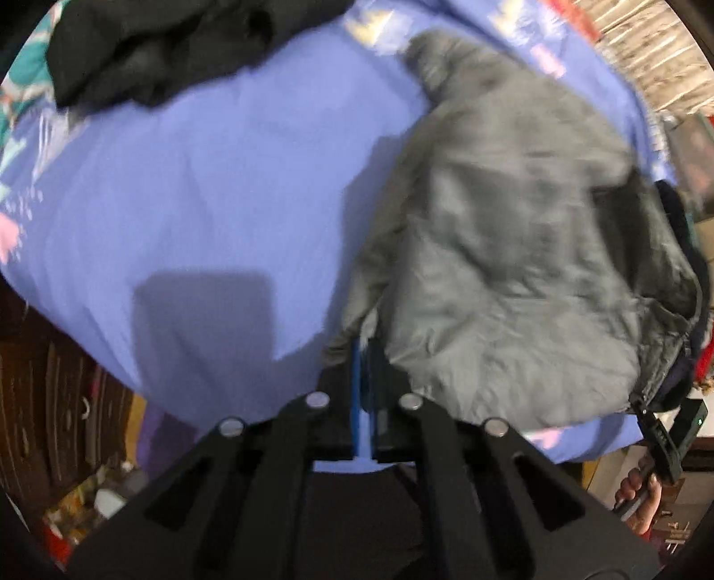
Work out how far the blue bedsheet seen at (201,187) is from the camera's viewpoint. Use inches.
6.4 in.

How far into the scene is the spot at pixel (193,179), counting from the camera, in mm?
161 mm.

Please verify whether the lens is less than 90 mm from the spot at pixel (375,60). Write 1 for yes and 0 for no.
0

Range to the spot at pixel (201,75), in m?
0.162 m.

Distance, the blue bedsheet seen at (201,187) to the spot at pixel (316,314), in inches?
4.8 in.

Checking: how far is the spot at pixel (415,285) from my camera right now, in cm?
12.7 cm.

